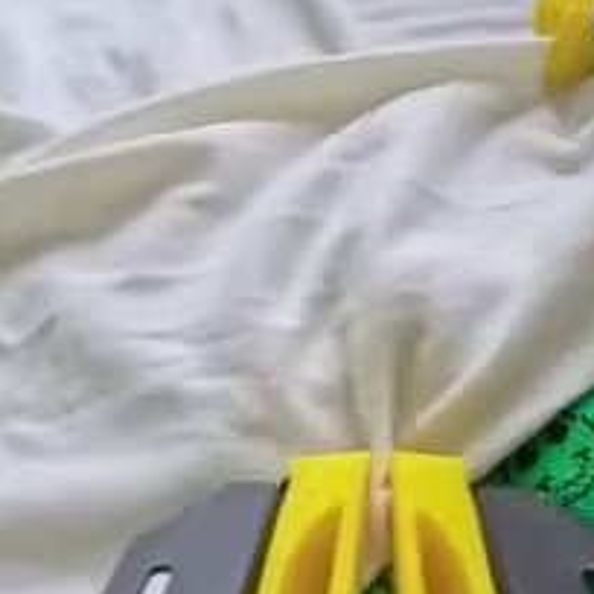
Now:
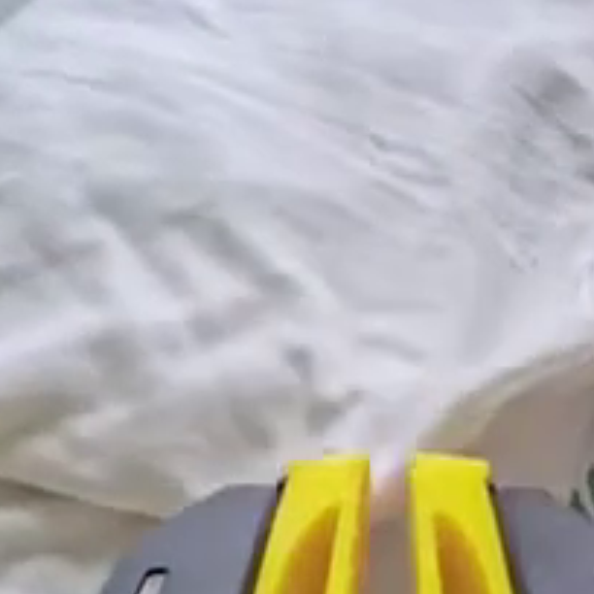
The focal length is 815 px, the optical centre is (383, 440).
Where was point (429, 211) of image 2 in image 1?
out of view
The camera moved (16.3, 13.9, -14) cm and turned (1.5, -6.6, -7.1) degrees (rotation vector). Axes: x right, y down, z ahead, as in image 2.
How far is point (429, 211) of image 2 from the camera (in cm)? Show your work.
Match in image 1: out of view, so can't triangulate
Depth by eye ≈ 33.6 cm
